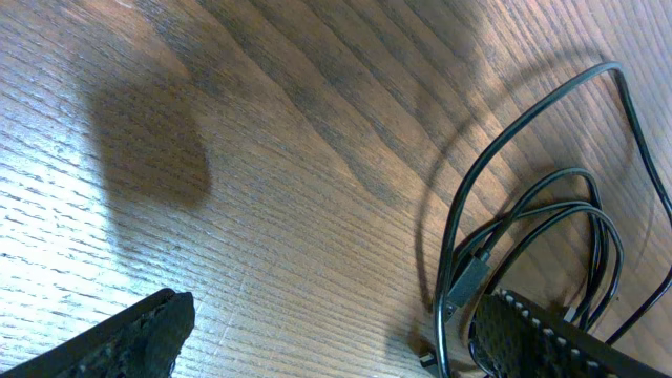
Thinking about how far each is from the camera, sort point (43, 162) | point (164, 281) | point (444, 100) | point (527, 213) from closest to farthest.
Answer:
point (43, 162) → point (164, 281) → point (444, 100) → point (527, 213)

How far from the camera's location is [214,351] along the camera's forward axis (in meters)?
0.139

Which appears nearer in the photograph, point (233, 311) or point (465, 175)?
point (233, 311)

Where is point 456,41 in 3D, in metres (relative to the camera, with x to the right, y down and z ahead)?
(0.050, -0.063, 0.144)

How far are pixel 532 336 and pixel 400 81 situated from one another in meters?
0.101

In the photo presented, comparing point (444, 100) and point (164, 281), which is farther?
point (444, 100)

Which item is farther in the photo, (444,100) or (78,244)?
(444,100)

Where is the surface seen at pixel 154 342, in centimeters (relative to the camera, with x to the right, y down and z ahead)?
(-4.4, 3.7, 8.1)

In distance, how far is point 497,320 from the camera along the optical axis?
0.090 m

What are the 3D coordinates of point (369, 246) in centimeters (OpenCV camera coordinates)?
(1.4, 2.6, 15.6)

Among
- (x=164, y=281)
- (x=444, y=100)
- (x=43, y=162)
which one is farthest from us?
(x=444, y=100)

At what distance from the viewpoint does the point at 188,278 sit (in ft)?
0.414

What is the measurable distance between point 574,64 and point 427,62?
0.315 feet

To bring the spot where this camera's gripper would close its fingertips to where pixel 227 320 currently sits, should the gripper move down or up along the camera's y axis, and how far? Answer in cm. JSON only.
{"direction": "down", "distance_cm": 2.0}

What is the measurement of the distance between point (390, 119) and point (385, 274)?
74 mm

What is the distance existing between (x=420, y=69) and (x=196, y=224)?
0.107 metres

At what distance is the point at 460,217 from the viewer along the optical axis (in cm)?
17.6

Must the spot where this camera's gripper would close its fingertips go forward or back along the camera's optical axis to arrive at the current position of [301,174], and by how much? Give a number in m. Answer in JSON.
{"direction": "forward", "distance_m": 0.038}

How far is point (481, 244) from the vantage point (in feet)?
0.607

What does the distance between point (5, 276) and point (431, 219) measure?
0.526ft

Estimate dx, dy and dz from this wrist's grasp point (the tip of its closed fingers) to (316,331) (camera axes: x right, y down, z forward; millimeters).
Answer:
(-9, 32, 63)

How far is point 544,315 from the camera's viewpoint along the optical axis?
0.076 metres

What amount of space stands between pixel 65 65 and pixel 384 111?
106 mm

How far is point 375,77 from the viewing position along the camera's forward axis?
13.4 cm

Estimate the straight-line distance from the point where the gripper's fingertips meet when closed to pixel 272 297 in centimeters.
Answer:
5.6

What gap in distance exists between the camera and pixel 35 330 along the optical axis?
0.362 feet

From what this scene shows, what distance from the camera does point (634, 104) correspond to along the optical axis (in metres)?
0.210
